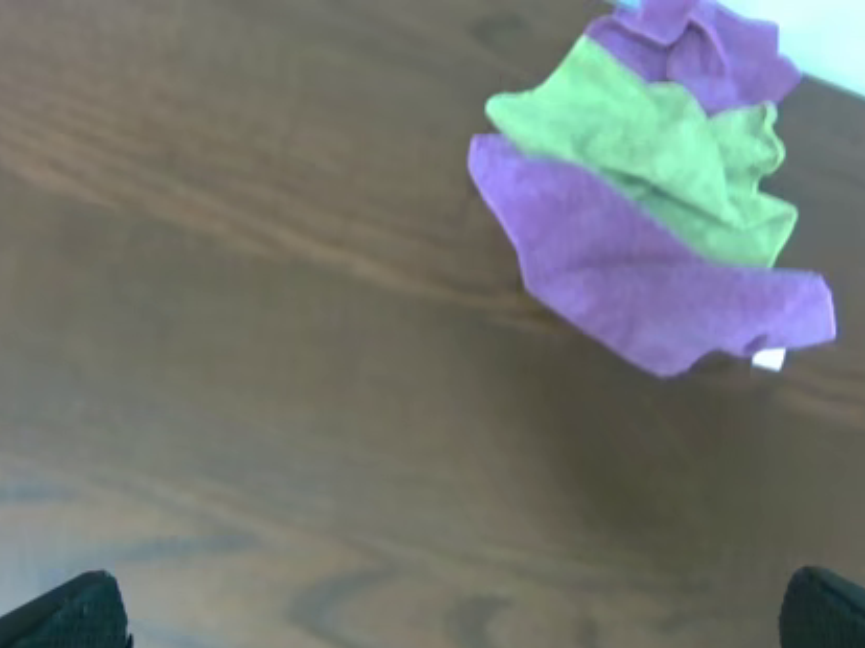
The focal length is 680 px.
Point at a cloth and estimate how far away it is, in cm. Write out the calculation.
Pixel: (669, 306)
Endpoints: (605, 344), (658, 226)
Apparent size = √((658 − 605)² + (344 − 226)²) = 129 px
True size ≈ 8.8 cm
Distance = focal length × true size ÷ apparent size = 680 × 8.8 ÷ 129 = 46.4 cm
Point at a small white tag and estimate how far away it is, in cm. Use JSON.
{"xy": [767, 358], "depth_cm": 51.4}
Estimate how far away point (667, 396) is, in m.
0.487
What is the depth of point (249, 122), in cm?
48.2
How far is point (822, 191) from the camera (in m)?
0.591
